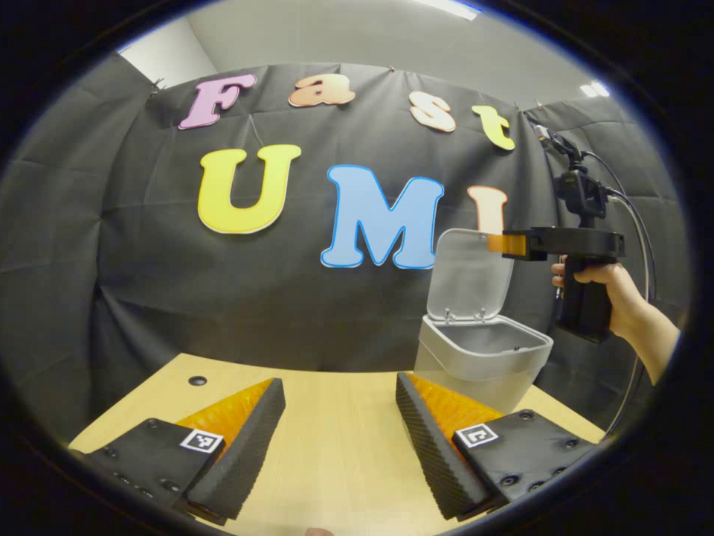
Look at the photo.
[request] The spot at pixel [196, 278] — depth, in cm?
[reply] approx. 63.5 centimetres
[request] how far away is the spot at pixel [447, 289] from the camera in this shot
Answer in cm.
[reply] approx. 50.0 centimetres
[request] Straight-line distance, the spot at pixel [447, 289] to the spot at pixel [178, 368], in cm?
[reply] approx. 87.1 centimetres
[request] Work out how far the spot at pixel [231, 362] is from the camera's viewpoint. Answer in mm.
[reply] approx. 689 millimetres
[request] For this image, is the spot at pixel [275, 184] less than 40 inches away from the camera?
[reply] yes
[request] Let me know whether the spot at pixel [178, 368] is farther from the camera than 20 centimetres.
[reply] yes
